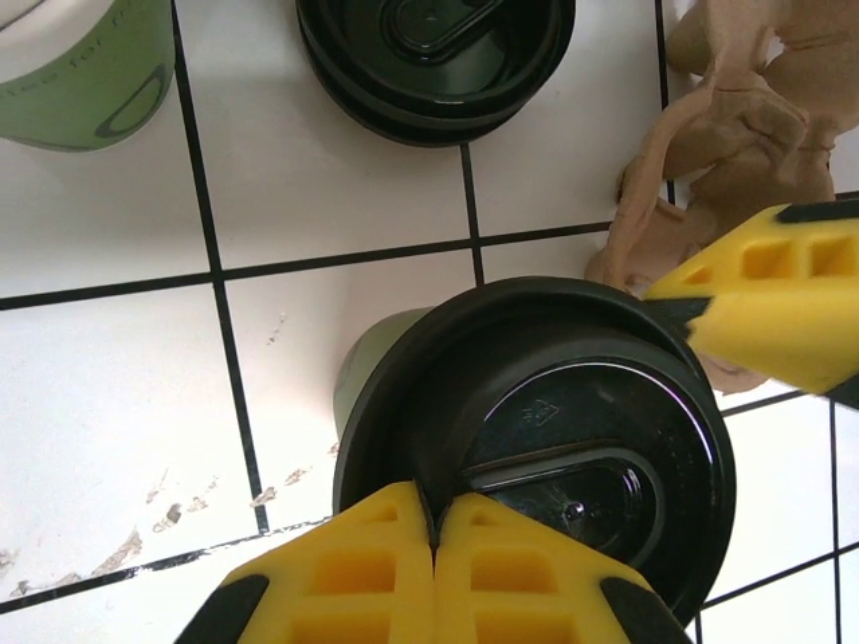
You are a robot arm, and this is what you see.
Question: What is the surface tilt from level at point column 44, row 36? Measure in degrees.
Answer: Approx. 82°.

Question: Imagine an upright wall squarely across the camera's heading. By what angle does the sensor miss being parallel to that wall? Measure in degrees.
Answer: Approx. 71°.

